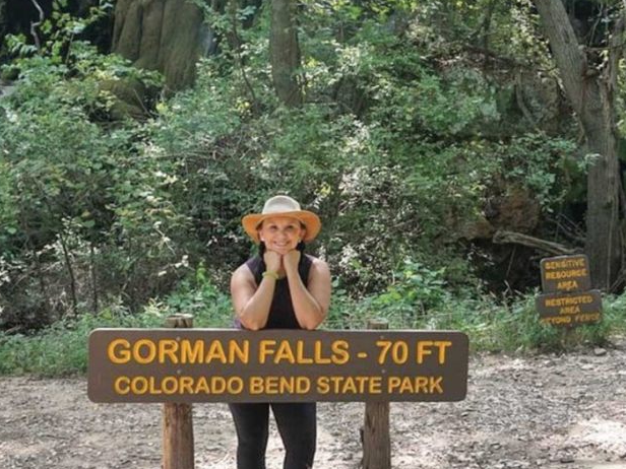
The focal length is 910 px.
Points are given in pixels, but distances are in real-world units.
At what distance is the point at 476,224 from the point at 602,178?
189 cm

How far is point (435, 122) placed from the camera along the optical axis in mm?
12988

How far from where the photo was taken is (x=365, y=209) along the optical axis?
492 inches

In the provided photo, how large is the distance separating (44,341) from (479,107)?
24.7 feet

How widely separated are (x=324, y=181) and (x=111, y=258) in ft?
9.88

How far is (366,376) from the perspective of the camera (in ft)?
12.6

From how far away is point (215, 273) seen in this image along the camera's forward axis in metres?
12.1

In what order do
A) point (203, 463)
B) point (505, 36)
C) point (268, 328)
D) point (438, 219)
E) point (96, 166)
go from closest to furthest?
1. point (268, 328)
2. point (203, 463)
3. point (96, 166)
4. point (438, 219)
5. point (505, 36)

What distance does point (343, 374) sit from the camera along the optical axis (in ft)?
12.5

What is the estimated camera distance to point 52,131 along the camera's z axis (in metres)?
10.8

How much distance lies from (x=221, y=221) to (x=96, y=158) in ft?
6.59

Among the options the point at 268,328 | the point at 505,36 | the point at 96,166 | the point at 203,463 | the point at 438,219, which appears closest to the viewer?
the point at 268,328

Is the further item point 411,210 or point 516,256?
point 516,256

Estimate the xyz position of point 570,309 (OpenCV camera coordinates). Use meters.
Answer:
(2.51, 0.73, 8.88)

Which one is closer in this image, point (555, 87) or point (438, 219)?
point (438, 219)

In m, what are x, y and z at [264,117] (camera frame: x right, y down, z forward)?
(-0.67, -1.63, 12.56)

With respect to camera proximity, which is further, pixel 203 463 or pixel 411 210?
pixel 411 210

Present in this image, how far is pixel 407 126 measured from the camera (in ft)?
42.8

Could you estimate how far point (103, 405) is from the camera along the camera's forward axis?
7520 mm

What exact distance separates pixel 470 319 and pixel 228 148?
4350mm

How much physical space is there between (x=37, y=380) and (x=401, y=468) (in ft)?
13.9

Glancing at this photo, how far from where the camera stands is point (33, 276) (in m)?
12.4

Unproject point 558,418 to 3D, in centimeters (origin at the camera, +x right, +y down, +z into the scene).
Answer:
(181, 136, 674)
